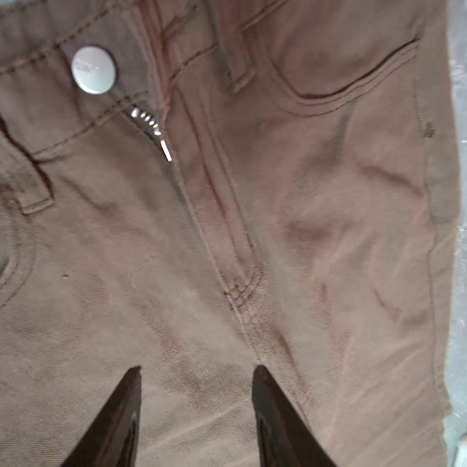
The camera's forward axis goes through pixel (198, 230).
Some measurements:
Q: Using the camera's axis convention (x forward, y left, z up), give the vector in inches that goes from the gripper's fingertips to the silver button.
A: (0.7, 1.7, 4.5)
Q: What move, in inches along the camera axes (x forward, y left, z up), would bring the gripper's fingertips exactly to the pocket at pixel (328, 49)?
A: (2.3, -3.0, 5.9)
